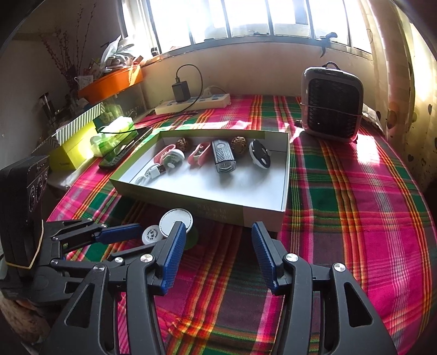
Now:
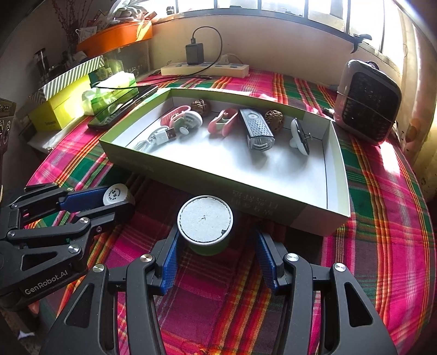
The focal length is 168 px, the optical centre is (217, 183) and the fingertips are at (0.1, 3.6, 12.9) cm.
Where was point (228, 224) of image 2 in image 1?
[189, 225]
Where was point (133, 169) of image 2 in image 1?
[136, 198]
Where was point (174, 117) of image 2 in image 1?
[164, 155]
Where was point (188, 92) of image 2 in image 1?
[173, 133]
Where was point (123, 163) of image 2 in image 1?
[128, 194]
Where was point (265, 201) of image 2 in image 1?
[218, 209]
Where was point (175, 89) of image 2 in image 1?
[163, 131]
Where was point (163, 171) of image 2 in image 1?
[157, 198]
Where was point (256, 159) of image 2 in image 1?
[223, 179]
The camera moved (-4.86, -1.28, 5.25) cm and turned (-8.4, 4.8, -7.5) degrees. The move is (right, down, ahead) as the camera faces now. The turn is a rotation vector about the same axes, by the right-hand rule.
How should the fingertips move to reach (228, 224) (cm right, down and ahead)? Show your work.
In image 1: (189, 225)
Lens distortion: small
Without the rotation = (189, 225) rotated by (8.4, -4.8, 7.5) degrees = (172, 195)
Shift in x = 172 - 228 = -56 px
Pixels from centre = 172 - 217 = -45 px
Depth = (focal length · move right - pixels from centre · move ahead) / shift = (168 · (-4.86) - (-45) · 5.25) / (-56) = (-816.48 - (-236.25)) / (-56) = -580.23 / (-56) = 10.4 cm
Right of the camera = (x - centre x) · depth / focal length = (228 - 217) · 10.4 / 168 = 0.7 cm
Down from the camera = (y - centre y) · depth / focal length = (224 - 183) · 10.4 / 168 = 2.5 cm
Offset = (right, down, depth) - fingertips = (0.7, 2.5, 10.4) - (0.1, 3.6, 12.9) = (0.6, -1.1, -2.5) cm
Would the fingertips close on that exact spot? maybe
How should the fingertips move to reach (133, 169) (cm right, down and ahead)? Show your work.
In image 1: (136, 198)
Lens distortion: too large to triangulate
Estimated depth ≈ 15.6 cm
Right of the camera ≈ -8.5 cm
Down from the camera ≈ -1.4 cm
Offset = (right, down, depth) - fingertips = (-8.5, -1.4, 15.6) - (0.1, 3.6, 12.9) = (-8.6, -5.0, 2.7) cm
Would the fingertips close on that exact spot? no
